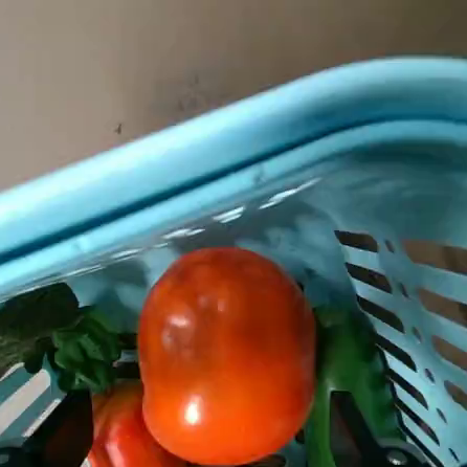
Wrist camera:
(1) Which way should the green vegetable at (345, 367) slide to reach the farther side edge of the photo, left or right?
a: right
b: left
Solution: b
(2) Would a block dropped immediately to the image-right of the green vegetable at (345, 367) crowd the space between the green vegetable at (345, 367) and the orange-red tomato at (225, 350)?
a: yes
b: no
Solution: b
